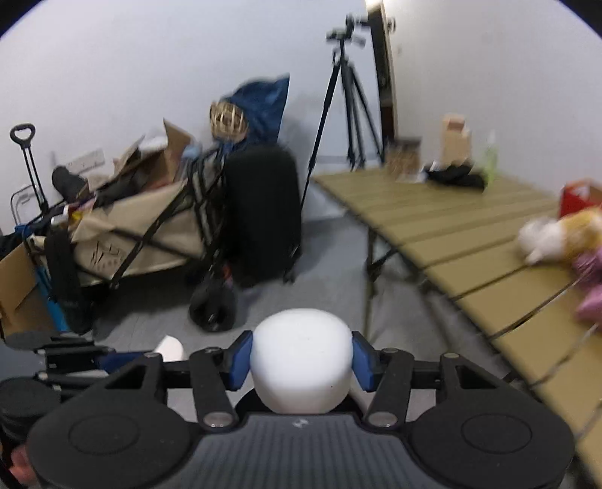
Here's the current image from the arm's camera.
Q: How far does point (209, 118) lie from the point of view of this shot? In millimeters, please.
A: ~1089mm
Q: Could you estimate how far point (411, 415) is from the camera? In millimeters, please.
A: ~597mm
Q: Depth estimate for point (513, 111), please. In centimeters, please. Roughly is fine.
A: ~124cm
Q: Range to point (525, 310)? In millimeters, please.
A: ~200mm
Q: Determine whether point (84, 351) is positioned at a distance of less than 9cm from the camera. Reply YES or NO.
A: NO
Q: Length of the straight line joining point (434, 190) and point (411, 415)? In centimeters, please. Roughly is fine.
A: ~53cm
